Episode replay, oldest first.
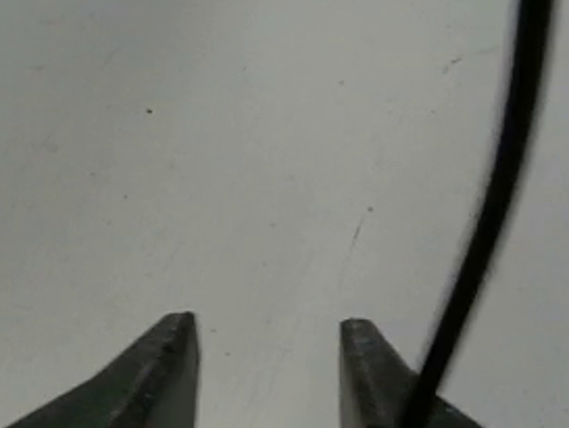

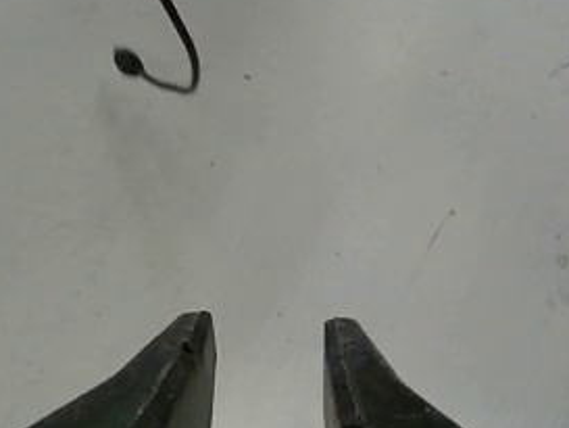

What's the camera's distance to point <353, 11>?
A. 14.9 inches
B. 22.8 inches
A. 14.9 inches
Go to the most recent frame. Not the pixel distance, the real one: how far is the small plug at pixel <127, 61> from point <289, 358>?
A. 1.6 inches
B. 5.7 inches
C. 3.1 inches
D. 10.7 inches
B. 5.7 inches
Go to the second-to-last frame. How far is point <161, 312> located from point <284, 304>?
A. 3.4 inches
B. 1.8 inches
B. 1.8 inches
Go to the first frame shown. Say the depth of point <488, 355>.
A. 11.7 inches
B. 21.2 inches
A. 11.7 inches
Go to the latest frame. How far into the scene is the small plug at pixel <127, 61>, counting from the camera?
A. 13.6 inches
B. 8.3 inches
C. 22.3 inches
A. 13.6 inches
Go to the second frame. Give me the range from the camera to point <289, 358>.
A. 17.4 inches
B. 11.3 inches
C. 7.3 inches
B. 11.3 inches
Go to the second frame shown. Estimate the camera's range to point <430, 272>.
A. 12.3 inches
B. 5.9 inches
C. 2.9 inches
A. 12.3 inches
